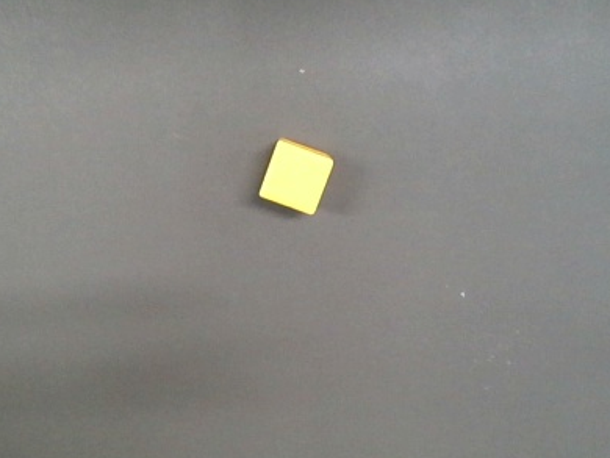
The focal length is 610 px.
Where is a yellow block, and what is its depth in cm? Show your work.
Pixel: (299, 169)
Opposite edges: (286, 205), (307, 147)
Size in pixels = sqrt((307 - 286)^2 + (205 - 147)^2) = 62 px
Real size ≈ 5.1 cm
Depth = focal length * real size / size in pixels = 610 * 5.1 / 62 = 50.2 cm
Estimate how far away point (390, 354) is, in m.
0.596
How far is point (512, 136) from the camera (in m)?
0.538
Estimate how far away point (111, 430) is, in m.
0.636
